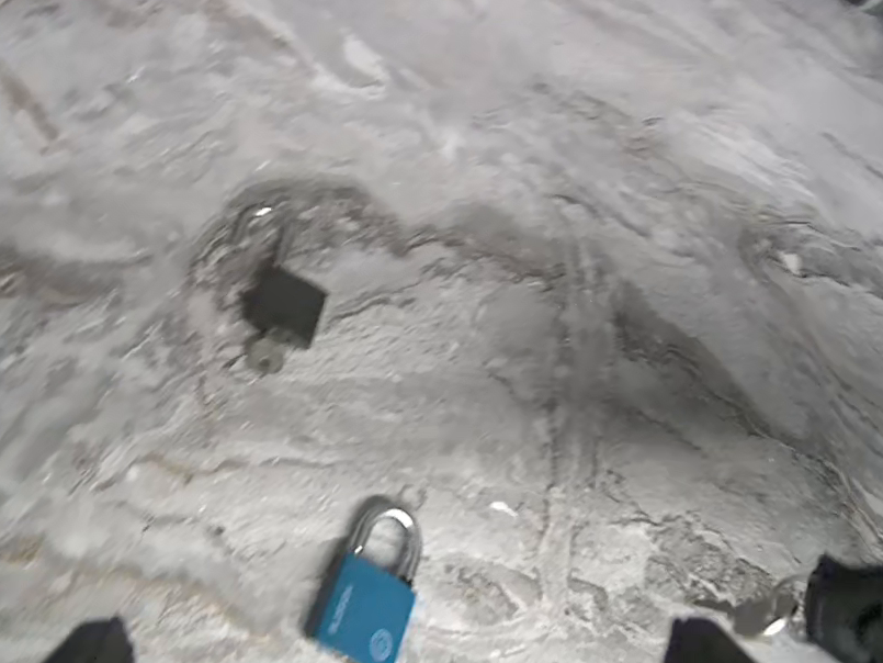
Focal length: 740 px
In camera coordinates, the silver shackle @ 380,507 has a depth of 33.2 cm.
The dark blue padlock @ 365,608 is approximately 3.6 cm in width.
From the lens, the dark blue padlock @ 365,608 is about 29.8 cm away.
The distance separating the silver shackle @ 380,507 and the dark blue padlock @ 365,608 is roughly 4.4 cm.
